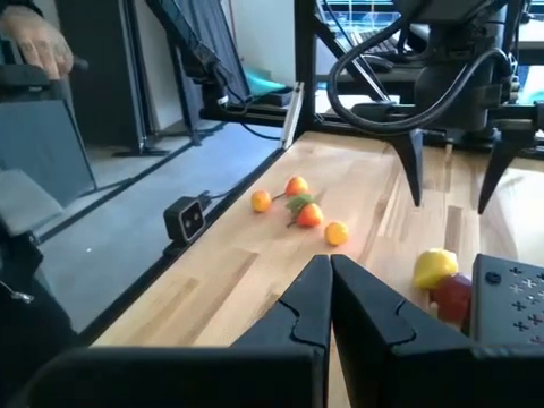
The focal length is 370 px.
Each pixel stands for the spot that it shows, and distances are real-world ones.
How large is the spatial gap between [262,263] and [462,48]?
31.4 centimetres

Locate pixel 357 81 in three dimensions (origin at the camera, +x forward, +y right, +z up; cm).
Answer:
(73.4, 17.5, 25.1)

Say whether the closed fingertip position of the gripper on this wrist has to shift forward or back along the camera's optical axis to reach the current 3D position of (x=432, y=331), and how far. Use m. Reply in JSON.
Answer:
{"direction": "back", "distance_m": 0.049}

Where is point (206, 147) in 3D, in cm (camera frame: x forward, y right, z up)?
(276.6, -47.9, 41.8)

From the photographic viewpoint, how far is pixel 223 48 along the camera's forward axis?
10.335 feet

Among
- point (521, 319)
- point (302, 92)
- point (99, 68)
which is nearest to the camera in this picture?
point (521, 319)

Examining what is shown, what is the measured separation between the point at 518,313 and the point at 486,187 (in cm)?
14.0

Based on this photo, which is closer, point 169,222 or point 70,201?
point 169,222

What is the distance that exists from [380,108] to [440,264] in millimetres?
186

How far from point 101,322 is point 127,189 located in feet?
6.61

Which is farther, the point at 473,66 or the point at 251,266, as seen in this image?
the point at 251,266

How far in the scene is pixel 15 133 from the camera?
184.6 centimetres

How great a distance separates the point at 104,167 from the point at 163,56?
3.242ft

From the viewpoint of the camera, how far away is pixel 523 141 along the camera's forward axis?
272 mm

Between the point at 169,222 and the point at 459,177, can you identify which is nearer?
the point at 169,222

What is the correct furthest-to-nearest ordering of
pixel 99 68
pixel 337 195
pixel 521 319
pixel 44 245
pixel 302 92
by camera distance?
pixel 99 68 > pixel 44 245 > pixel 302 92 > pixel 337 195 > pixel 521 319

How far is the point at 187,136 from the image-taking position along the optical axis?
3025 mm

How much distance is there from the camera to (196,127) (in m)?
3.05

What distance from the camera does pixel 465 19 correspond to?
0.23 metres

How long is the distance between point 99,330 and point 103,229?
1.68 meters

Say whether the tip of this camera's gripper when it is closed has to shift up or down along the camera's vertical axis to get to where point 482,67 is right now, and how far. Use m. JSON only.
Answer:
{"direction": "up", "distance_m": 0.111}

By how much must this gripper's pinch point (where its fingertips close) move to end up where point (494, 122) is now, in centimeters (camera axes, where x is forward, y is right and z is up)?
(17.8, 16.4, 8.5)

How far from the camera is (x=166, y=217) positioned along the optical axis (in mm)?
475

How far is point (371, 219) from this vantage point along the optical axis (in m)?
0.52

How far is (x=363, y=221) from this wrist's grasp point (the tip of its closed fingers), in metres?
0.43

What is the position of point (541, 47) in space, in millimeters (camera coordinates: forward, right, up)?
(881, 693, 405)

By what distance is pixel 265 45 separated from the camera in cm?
347.1
